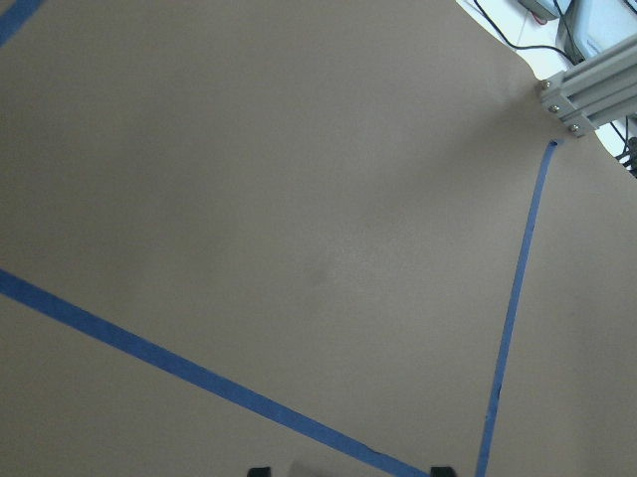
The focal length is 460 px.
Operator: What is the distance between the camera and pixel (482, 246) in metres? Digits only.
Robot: 0.392
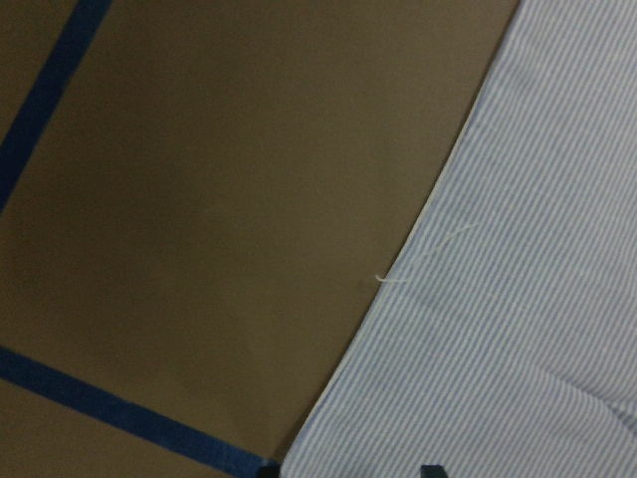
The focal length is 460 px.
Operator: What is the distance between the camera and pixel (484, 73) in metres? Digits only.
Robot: 0.174
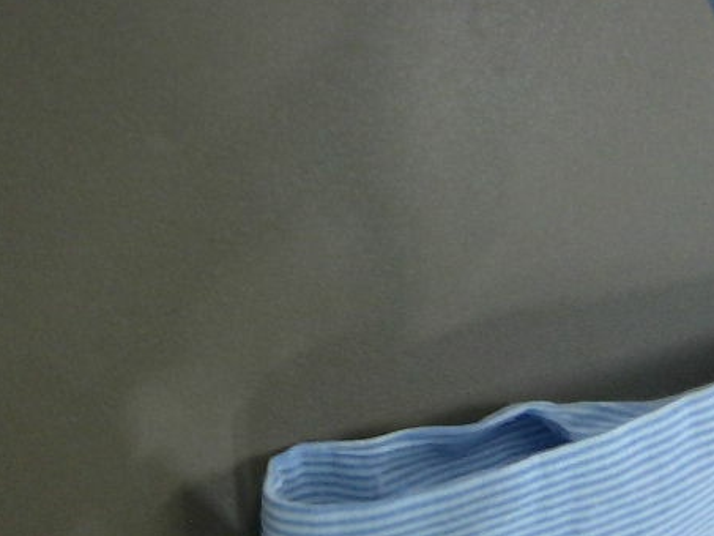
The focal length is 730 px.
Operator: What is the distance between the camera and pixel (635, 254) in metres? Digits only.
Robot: 0.205
